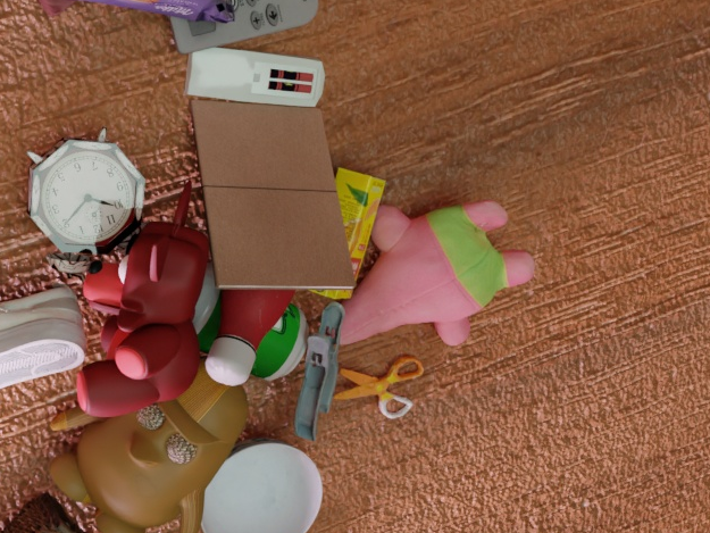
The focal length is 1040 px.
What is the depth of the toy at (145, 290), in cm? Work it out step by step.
Endpoints: (187, 183), (166, 402)
Real size ≈ 20.5 cm
Size in pixels = √((187 - 166)² + (402 - 183)²) = 220 px
Depth = focal length × real size / size in pixels = 1040 × 20.5 / 220 = 96.9 cm
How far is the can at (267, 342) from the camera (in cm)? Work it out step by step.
Endpoints: (211, 266), (290, 372)
Real size ≈ 14.0 cm
Size in pixels = √((290 - 211)² + (372 - 266)²) = 132 px
Depth = focal length × real size / size in pixels = 1040 × 14.0 / 132 = 110.3 cm
